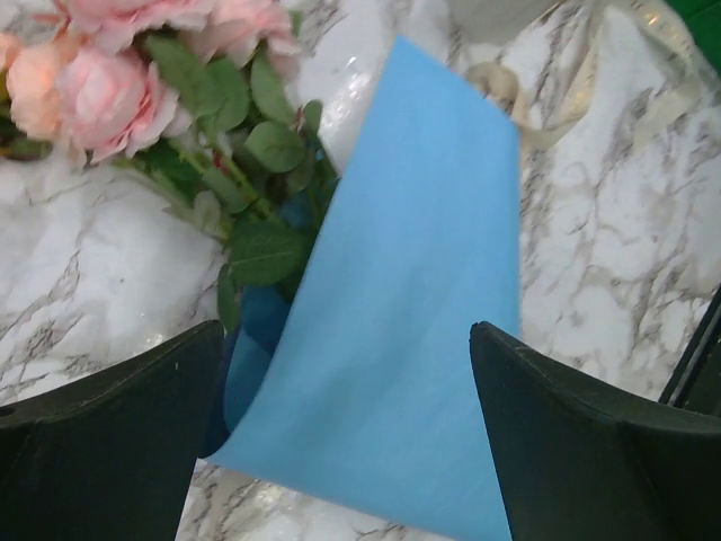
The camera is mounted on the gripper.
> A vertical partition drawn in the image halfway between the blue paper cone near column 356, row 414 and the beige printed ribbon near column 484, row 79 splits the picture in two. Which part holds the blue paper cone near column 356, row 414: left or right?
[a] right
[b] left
b
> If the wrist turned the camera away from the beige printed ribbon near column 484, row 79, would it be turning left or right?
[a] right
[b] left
b
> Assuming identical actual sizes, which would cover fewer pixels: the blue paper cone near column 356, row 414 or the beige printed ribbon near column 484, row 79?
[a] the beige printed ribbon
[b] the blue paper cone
a
